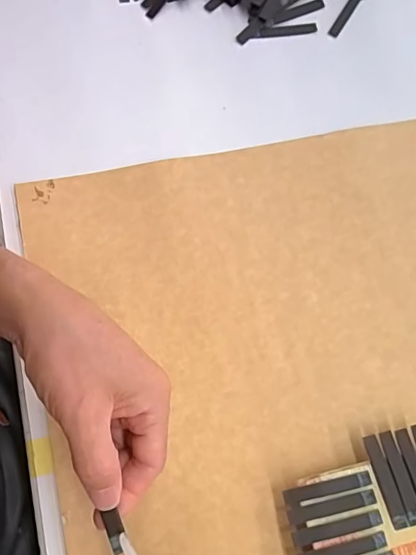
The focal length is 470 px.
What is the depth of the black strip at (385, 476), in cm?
31.5
